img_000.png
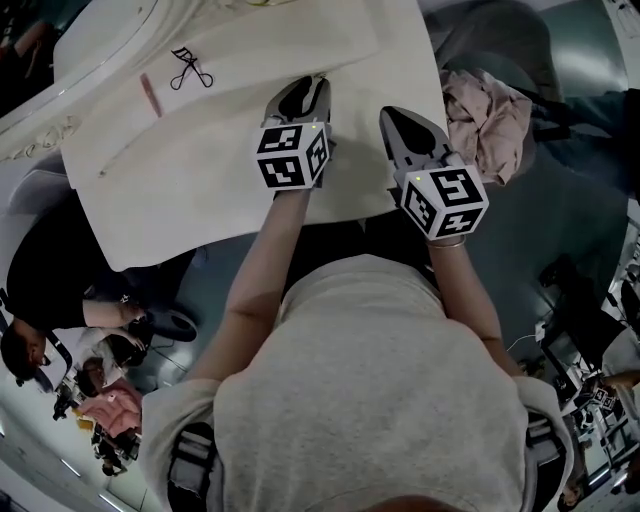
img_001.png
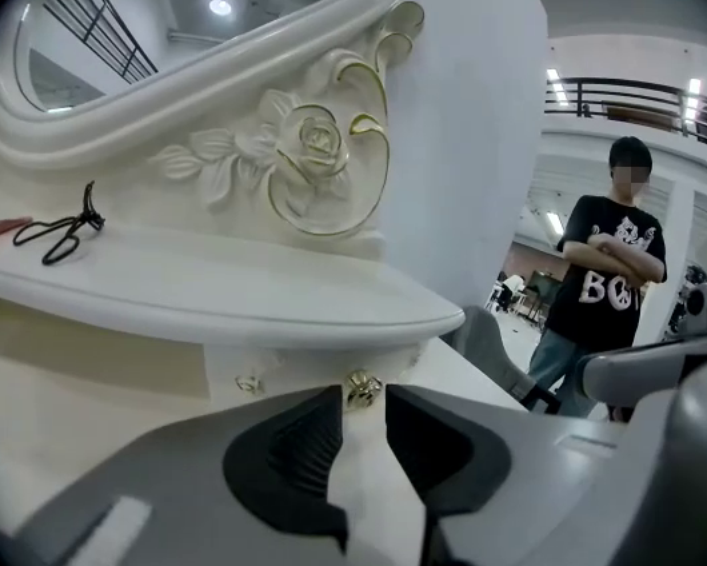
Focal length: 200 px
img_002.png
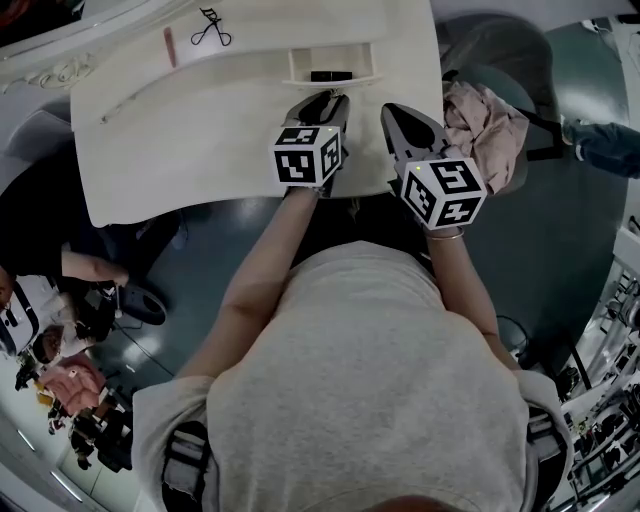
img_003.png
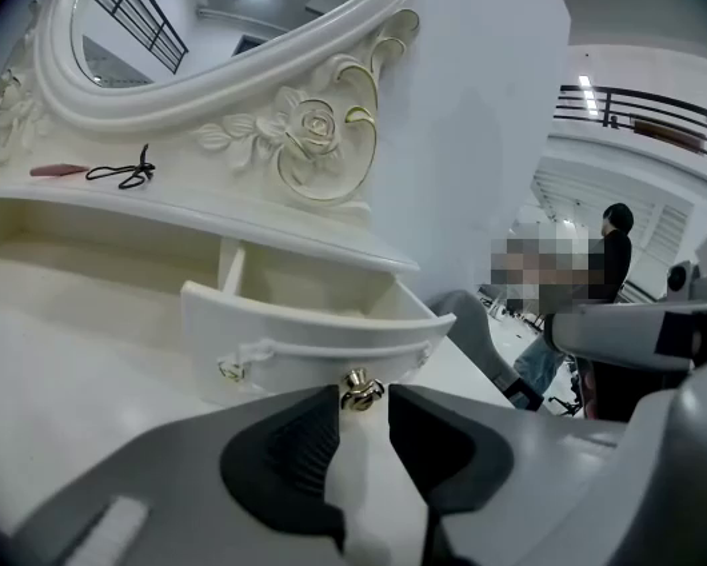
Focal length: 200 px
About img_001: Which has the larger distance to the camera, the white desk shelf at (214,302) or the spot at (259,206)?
The spot at (259,206)

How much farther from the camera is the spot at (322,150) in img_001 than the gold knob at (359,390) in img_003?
1.8 inches

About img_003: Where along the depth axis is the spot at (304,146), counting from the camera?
7.8 inches

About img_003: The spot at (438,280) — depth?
18.2 inches

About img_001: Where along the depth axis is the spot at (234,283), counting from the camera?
3.7 inches

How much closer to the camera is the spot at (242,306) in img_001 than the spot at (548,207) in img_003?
100.5 inches

